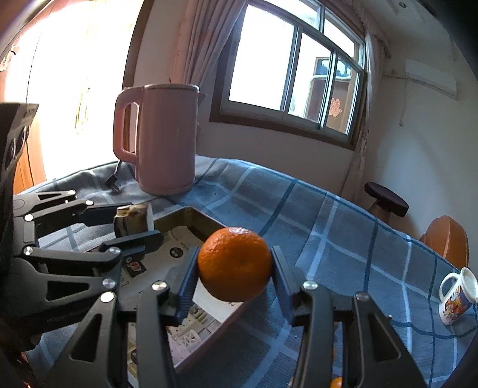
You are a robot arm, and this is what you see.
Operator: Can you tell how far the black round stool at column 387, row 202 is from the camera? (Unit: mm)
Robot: Around 1390 millimetres.
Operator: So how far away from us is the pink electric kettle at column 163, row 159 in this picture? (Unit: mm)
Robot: Around 333 millimetres.
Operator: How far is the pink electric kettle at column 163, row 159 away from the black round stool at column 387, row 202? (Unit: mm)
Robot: Around 2023 millimetres.
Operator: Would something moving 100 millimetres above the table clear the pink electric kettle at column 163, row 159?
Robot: No.
